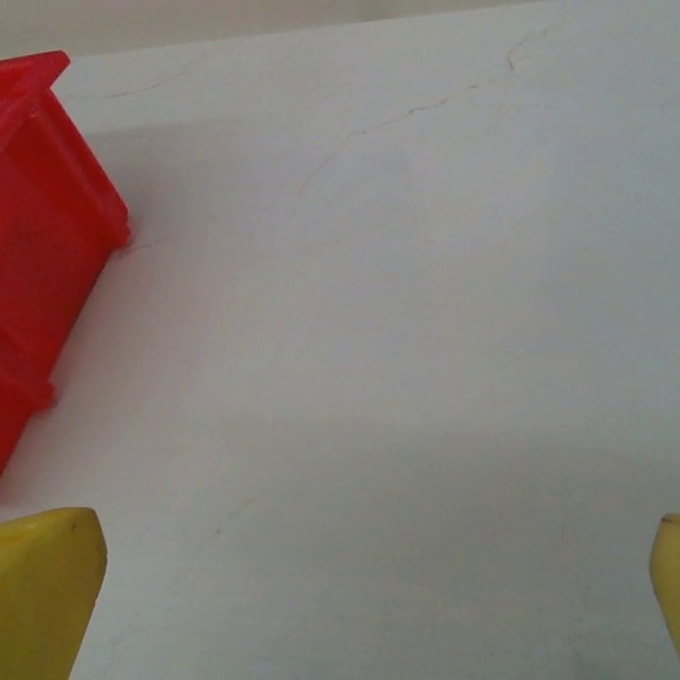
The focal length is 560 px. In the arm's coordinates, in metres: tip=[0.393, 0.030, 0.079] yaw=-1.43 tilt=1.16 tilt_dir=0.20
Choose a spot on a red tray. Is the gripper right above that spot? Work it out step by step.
Red tray: pixel (23, 213)
Where the gripper would land: (416, 628)
Error right in the picture ~ -0.135 m
Error up in the picture ~ 0.132 m
Picture right, in the arm's axes = (cos(yaw), sin(yaw)) = (cos(-1.43), sin(-1.43)) = (0.140, -0.990)
Picture up, in the arm's axes = (-sin(yaw), cos(yaw)) = (0.990, 0.140)
Move = error right * picture right + error up * picture up = -0.135 * (0.140, -0.990) + 0.132 * (0.990, 0.140) = (0.112, 0.152) m
New position = tip + move = (0.393, 0.030) + (0.112, 0.152) = (0.505, 0.182) m
Distance to move = sqrt(0.112**2 + 0.152**2) = 0.189 m
Lined up (within 0.02 m)? 0.189 >= 0.02, so no
